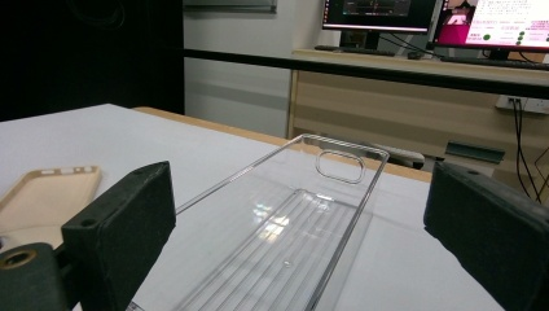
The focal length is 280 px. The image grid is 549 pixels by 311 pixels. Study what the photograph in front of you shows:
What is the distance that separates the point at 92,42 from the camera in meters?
1.355

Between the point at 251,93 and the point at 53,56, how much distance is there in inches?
37.58

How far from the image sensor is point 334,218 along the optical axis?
295 mm

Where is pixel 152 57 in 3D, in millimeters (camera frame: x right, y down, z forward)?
(-657, -524, 1510)

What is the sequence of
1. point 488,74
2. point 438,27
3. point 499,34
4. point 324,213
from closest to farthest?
point 324,213 < point 488,74 < point 499,34 < point 438,27

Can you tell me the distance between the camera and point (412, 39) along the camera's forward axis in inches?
64.02

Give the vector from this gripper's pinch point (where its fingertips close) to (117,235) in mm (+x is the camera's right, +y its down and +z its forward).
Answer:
(-44, 12, -49)

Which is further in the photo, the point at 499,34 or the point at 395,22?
the point at 395,22

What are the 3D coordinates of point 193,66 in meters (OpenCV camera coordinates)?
(-0.522, -0.573, 1.825)

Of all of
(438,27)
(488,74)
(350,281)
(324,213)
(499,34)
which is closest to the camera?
(350,281)

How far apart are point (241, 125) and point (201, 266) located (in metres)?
1.601

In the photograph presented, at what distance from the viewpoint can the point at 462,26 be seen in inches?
56.11

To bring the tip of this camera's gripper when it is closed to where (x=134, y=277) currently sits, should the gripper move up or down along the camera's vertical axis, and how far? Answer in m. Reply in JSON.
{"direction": "down", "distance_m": 0.024}

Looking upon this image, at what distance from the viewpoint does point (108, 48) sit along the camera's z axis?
1.411m

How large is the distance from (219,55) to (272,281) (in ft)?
4.251

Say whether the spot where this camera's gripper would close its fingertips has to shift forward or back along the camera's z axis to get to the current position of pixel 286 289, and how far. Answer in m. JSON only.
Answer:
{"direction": "forward", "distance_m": 0.095}

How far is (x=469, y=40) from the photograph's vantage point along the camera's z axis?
1.424 m

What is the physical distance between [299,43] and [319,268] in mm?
1475

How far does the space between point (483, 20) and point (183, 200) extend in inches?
67.04

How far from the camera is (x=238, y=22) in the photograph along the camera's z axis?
1.541 m

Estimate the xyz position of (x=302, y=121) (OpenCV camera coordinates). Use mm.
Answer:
(163, -193, 1615)

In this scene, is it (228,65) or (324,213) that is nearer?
(324,213)

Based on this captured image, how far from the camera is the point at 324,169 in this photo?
32.1 centimetres

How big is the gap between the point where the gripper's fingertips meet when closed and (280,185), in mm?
201

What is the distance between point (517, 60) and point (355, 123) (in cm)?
80.5

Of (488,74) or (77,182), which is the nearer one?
(77,182)

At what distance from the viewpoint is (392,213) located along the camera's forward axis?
315 millimetres
